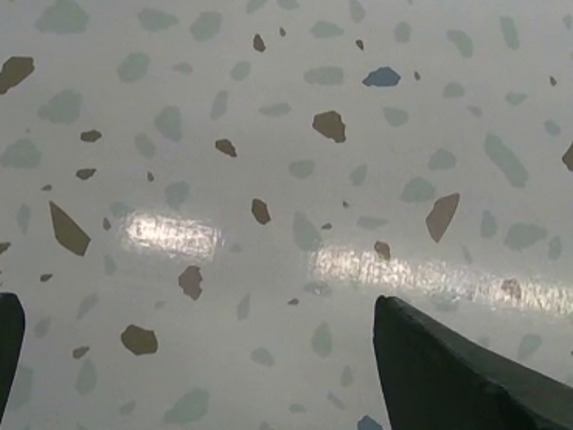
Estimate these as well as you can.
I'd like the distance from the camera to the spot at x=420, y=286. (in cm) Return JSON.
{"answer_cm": 31.5}

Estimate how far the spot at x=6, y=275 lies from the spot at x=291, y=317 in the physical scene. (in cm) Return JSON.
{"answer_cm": 14.7}

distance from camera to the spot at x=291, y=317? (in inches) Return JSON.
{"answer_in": 12.1}

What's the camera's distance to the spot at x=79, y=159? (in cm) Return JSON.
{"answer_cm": 31.0}

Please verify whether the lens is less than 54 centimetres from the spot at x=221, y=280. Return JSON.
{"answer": true}

